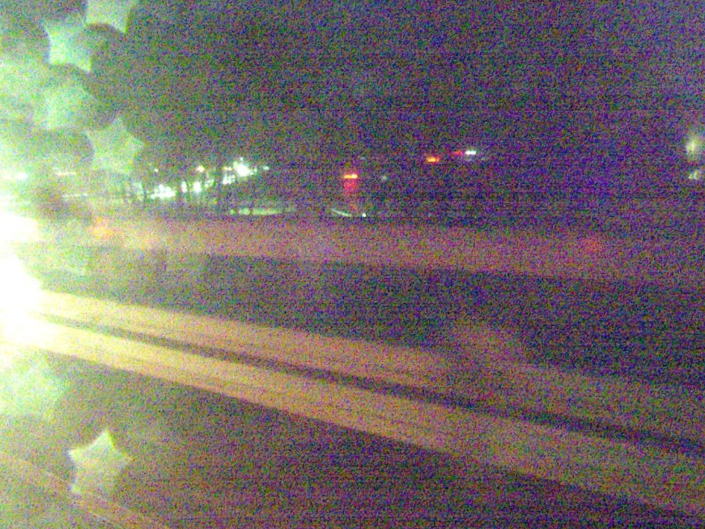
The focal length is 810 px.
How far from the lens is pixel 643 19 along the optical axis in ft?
78.6

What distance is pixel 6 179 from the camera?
3124 cm

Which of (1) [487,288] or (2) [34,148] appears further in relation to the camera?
(2) [34,148]

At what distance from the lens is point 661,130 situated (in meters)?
24.4

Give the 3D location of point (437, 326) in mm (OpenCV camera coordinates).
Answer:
(2976, 2082, 28905)

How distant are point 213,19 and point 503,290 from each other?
160 ft

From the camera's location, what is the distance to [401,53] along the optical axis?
31.3m

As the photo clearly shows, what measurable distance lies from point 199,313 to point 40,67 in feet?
32.7

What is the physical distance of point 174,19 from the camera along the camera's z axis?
53946 mm

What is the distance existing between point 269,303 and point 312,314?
192 cm

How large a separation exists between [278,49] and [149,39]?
27.0 metres

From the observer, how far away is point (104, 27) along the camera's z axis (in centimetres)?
2877

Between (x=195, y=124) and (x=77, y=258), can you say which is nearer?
(x=77, y=258)

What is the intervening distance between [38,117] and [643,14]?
21.8 meters

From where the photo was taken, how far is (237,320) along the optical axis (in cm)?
2797

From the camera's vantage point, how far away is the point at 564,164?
83.9ft

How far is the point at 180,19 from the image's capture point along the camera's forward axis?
179ft

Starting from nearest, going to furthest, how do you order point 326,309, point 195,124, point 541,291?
point 541,291 → point 326,309 → point 195,124

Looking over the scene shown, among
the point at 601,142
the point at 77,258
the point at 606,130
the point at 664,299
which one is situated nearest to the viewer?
the point at 664,299

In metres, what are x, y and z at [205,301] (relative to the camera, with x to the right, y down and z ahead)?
(-5.32, 1.28, 29.38)

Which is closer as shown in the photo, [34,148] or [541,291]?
[541,291]

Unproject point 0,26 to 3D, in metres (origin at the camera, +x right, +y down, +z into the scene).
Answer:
(-14.42, -9.42, 32.11)

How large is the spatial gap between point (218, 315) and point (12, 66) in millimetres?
14641
